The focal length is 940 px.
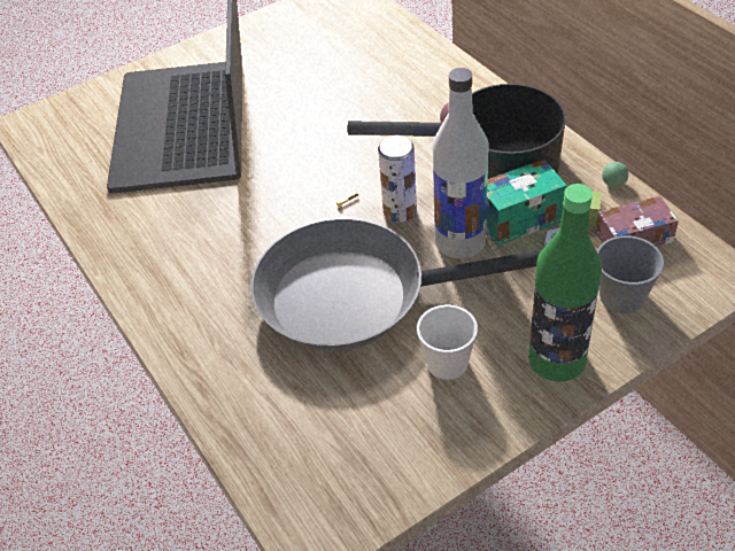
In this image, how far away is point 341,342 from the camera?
1295mm

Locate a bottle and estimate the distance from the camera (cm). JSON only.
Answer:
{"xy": [459, 173], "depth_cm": 126.7}

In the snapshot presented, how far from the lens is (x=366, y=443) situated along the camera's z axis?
118.9cm

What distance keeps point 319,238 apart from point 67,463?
120.8cm

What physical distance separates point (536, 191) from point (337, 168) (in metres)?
0.35

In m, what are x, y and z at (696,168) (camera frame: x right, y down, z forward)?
(0.612, -0.200, 1.751)

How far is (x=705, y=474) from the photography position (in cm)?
213.8

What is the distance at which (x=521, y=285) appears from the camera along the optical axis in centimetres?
134.7

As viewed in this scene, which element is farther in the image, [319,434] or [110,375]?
[110,375]

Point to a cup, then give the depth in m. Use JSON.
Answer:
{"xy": [447, 335], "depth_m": 1.264}

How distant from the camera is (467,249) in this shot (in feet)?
4.52

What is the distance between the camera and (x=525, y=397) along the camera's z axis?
47.96 inches

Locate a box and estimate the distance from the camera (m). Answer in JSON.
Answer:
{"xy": [639, 222], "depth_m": 1.353}

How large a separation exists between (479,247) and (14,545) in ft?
4.57

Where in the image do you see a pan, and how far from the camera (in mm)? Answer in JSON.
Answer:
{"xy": [349, 281], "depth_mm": 1370}

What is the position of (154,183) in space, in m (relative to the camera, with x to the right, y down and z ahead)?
(-0.347, -0.151, 1.534)

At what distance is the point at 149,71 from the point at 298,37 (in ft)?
0.94

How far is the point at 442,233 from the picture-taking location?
1.37 metres

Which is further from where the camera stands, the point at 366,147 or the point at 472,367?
the point at 366,147

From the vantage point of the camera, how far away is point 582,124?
6.509 ft

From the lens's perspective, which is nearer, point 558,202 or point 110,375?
point 558,202
